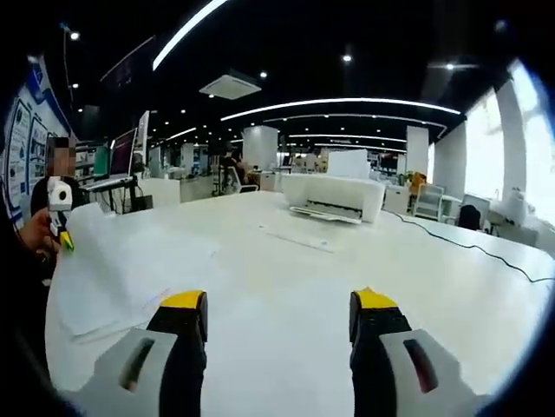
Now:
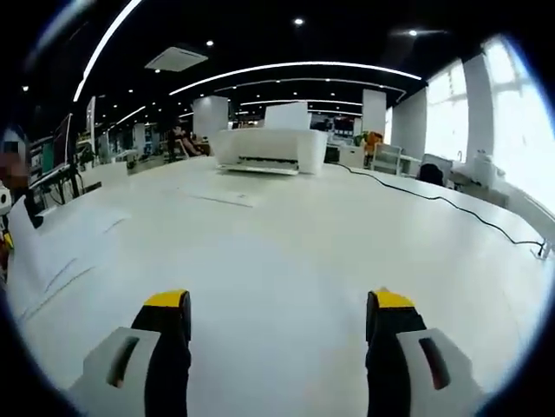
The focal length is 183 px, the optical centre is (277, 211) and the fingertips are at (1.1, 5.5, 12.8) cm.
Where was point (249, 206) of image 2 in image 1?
[329, 252]
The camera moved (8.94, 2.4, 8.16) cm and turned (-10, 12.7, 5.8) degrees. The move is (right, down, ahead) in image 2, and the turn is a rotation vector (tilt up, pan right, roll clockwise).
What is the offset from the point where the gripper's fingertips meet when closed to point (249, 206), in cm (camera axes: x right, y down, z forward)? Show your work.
Same point in image 1: (329, 252)
Lens distortion: too large to triangulate
Depth ≈ 32.8 cm
Right of the camera ≈ -5.2 cm
Down from the camera ≈ -0.9 cm
From the fingertips = (right, down, depth) − fingertips = (-5.2, -0.9, 32.8) − (1.1, 5.5, 12.8) = (-6.3, -6.4, 20.0) cm
If I closed now, would that point be between the fingertips? no
